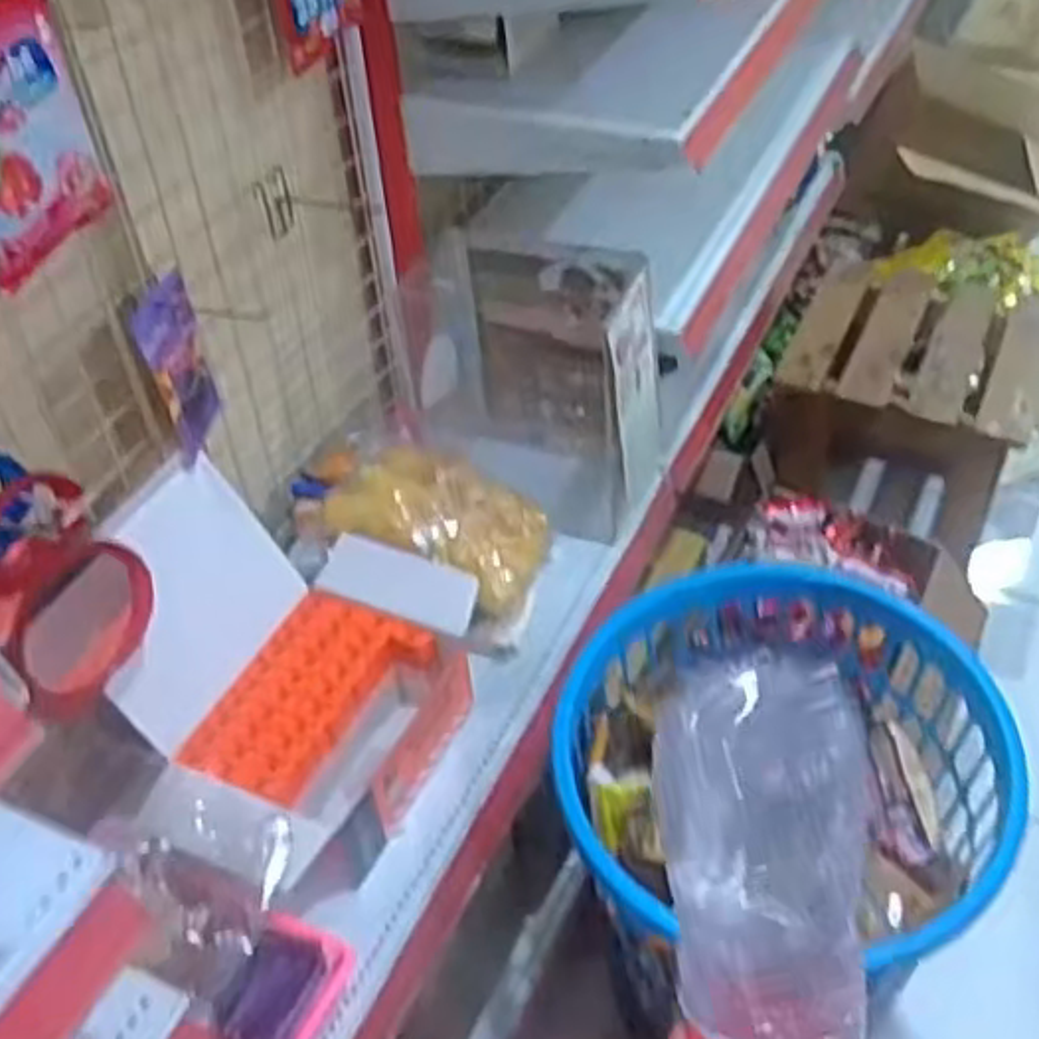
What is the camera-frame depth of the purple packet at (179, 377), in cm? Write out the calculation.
Edges: (147, 281), (206, 444)
Physical span across the view ≈ 16.9 cm
Span in pixels = √((206 − 147)² + (444 − 281)²) = 173 px
Focal length ≈ 1170 px
Depth = focal length × physical span ÷ span in pixels = 1170 × 16.9 ÷ 173 = 114.3 cm
